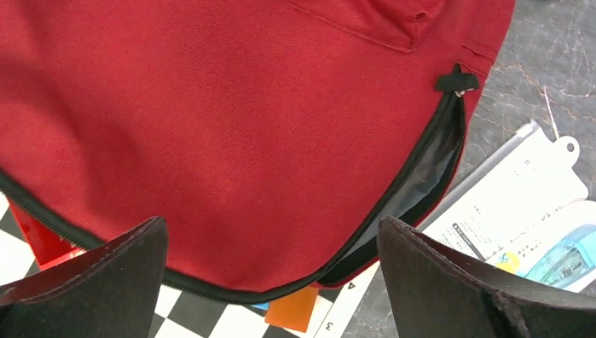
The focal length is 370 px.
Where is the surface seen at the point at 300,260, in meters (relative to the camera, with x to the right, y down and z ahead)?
(0.001, 0.052, 0.205)

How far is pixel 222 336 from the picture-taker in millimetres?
287

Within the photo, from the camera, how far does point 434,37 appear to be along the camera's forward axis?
0.25 m

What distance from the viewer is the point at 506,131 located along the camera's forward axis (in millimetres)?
322

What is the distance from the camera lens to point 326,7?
232 millimetres

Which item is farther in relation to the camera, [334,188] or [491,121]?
[491,121]

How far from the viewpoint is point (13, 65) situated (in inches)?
7.27

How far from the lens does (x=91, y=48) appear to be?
0.667 ft

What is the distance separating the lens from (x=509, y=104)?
323mm

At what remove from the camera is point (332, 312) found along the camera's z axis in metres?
0.30

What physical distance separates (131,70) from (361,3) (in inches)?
5.66

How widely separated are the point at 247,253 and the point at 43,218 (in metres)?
0.10

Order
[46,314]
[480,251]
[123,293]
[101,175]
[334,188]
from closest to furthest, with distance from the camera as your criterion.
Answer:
[46,314]
[123,293]
[101,175]
[334,188]
[480,251]

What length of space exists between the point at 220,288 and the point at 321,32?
6.40 inches

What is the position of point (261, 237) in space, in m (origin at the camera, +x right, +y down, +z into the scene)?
(-0.021, 0.038, 0.201)

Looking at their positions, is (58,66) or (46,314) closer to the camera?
(46,314)

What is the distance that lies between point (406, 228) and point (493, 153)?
0.766ft

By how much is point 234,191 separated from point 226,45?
0.289 feet

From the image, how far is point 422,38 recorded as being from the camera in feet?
0.80

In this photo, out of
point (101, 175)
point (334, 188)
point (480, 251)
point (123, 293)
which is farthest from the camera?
point (480, 251)

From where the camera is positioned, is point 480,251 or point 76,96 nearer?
point 76,96

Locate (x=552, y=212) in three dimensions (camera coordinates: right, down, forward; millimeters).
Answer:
(213, 36, 318)
